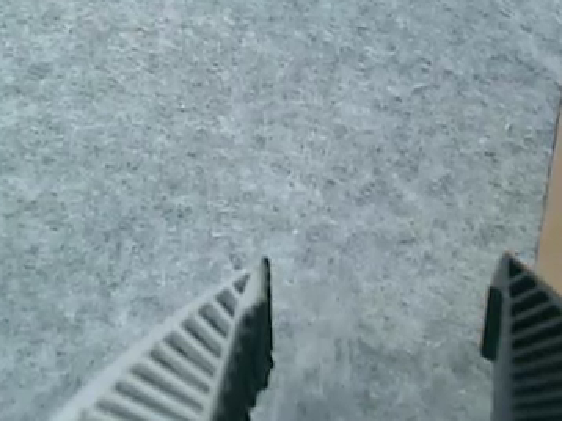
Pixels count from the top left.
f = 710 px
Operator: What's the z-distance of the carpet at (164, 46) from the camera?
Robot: 28.1 centimetres
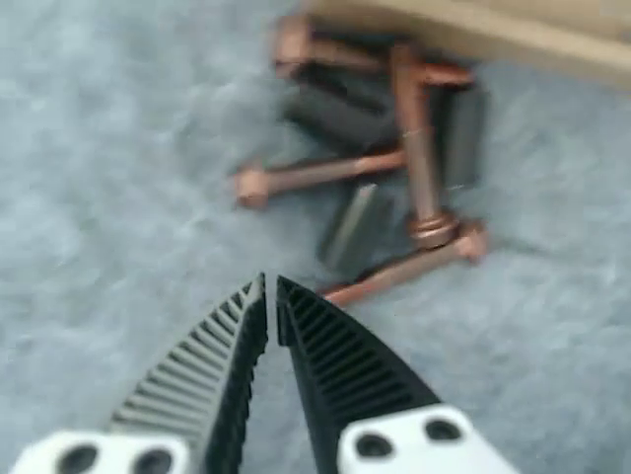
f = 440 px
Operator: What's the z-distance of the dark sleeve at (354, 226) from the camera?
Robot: 15.2 centimetres
